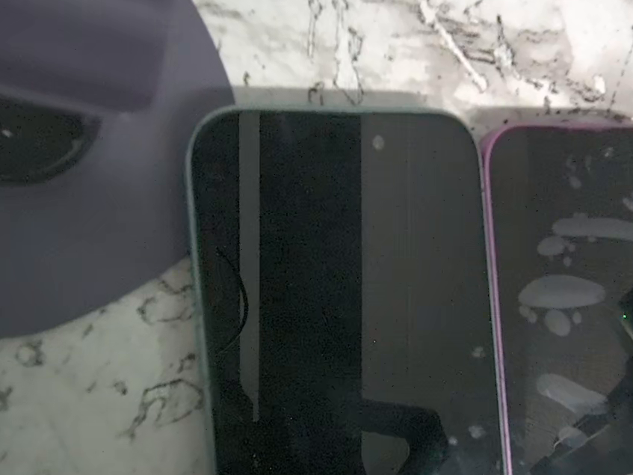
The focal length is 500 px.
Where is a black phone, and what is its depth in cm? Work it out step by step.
Pixel: (338, 212)
Opposite edges: (209, 418), (497, 394)
Size in pixels = √((497 − 209)² + (418 − 394)²) = 289 px
True size ≈ 7.0 cm
Distance from the camera = focal length × true size / size in pixels = 500 × 7.0 / 289 = 12.1 cm
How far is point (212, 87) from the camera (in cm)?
11.4
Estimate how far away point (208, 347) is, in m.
0.104
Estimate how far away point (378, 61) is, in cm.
13.0
